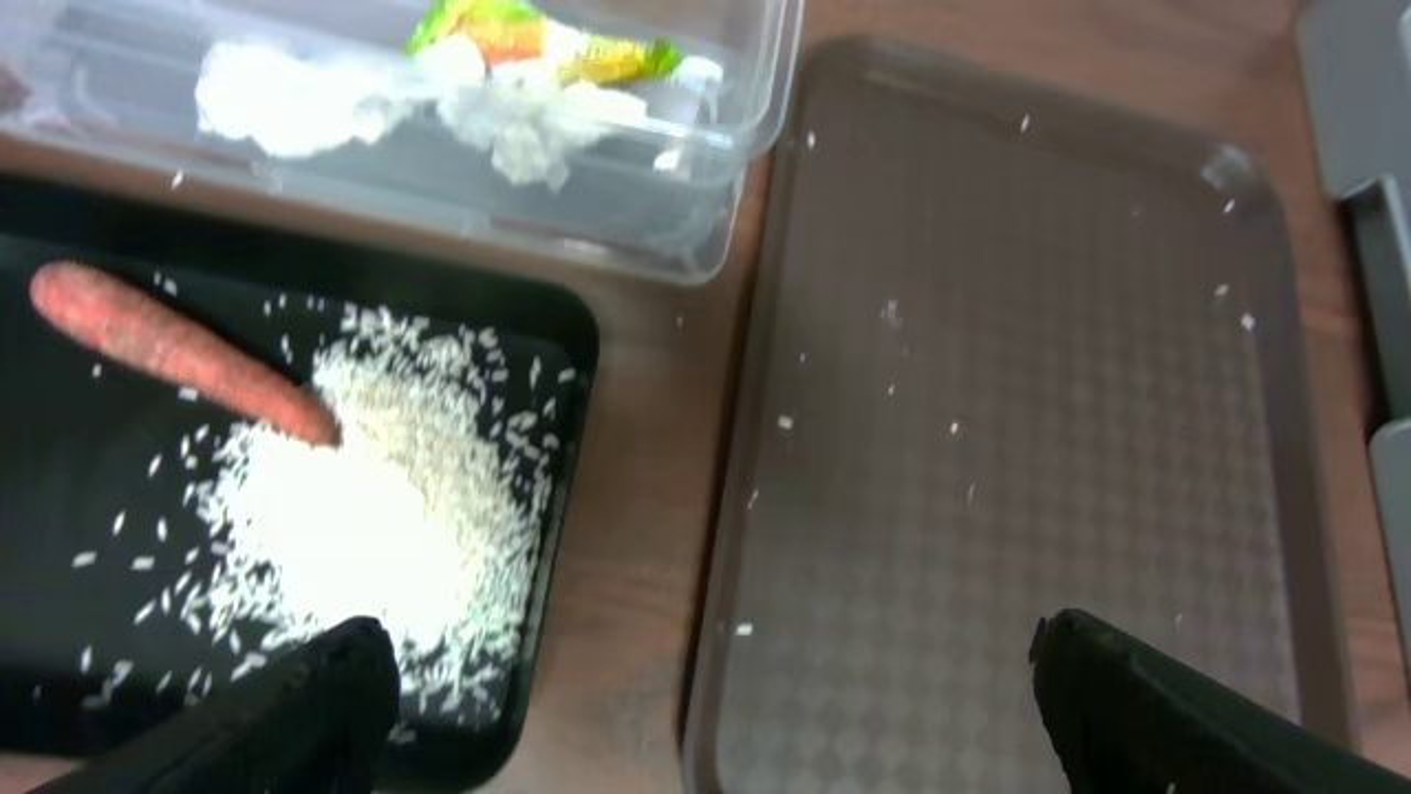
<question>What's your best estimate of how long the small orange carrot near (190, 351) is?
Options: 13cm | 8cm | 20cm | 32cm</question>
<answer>13cm</answer>
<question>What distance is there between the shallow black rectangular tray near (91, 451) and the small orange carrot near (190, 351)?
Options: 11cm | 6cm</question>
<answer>6cm</answer>
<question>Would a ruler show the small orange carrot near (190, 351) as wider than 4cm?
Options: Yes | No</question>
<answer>No</answer>
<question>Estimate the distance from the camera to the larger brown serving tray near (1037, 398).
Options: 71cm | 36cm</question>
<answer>36cm</answer>
